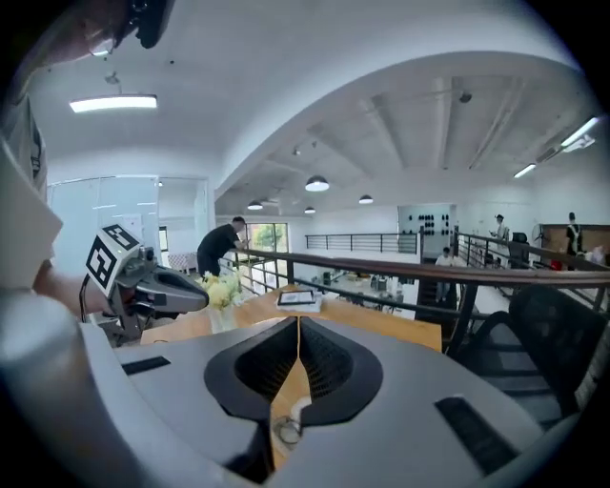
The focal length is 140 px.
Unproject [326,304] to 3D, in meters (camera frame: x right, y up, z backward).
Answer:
(0.119, -0.336, -0.761)

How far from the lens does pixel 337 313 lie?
67.4 cm

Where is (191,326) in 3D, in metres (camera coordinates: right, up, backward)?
(-0.592, -0.429, -0.572)

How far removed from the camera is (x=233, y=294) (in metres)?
0.354

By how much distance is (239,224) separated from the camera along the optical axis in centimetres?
194.8

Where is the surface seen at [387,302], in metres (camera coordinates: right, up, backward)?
(0.459, -0.326, -0.707)

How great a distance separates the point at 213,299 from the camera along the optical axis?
32.7cm

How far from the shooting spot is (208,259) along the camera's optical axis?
1666mm

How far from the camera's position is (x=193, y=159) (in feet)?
6.066

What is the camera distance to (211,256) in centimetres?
169.0

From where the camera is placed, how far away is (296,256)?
3.767ft

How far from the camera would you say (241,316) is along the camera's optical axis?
2.234 ft
